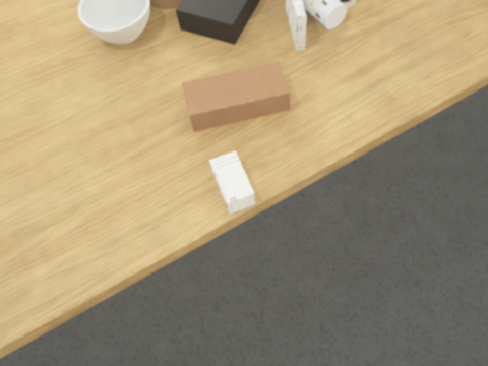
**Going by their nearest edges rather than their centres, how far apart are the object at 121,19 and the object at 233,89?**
0.147 m.

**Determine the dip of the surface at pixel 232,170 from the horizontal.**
0 degrees.

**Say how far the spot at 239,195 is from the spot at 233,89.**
0.179 m.

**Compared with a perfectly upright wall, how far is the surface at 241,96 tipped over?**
90 degrees.

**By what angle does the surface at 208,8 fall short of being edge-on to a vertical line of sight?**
90 degrees.

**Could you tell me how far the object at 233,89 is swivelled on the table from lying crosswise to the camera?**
13 degrees.

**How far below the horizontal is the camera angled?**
60 degrees.

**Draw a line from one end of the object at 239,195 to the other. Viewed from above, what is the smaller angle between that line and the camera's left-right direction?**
69 degrees.

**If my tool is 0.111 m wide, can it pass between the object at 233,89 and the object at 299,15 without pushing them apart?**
No.

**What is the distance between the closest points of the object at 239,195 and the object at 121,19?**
0.288 m.

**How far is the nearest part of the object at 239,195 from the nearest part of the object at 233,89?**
0.073 m.

